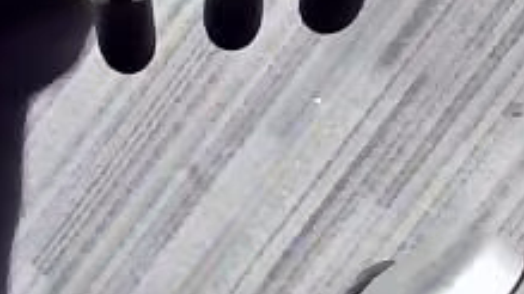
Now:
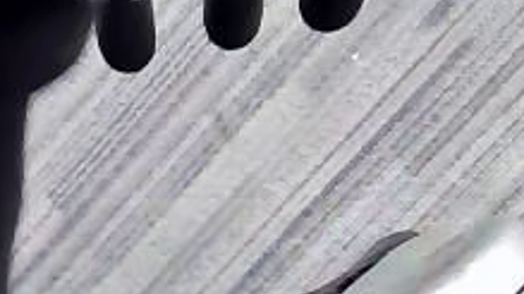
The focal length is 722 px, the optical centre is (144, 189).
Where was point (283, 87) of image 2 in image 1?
[252, 135]
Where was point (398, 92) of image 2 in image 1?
[362, 129]
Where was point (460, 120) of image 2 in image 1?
[425, 151]
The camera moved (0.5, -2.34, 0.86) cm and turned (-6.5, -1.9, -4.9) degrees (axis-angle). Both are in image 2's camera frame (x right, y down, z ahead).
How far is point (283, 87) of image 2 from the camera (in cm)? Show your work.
Match in image 1: (252, 135)
Lens distortion: small
Without the rotation = (252, 135) rotated by (6.5, 1.9, 4.9) degrees = (286, 62)
Disparity in y = 62 - 87 = -25 px
Pixels from centre = 62 - 189 = -127 px
Depth = (focal length × move down - pixels from centre × move ahead) / disparity = (722 × (-2.34) - (-127) × 0.86) / (-25) = (-1689.48 - (-109.22)) / (-25) = -1580.26 / (-25) = 63.2 cm
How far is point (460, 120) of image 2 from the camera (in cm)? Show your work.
Match in image 1: (425, 151)
Lens distortion: small
Without the rotation = (425, 151) rotated by (6.5, 1.9, 4.9) degrees = (462, 93)
Disparity in y = 93 - 120 = -27 px
Pixels from centre = 93 - 189 = -96 px
Depth = (focal length × move down - pixels from centre × move ahead) / disparity = (722 × (-2.34) - (-96) × 0.86) / (-27) = (-1689.48 - (-82.56)) / (-27) = -1606.92 / (-27) = 59.5 cm
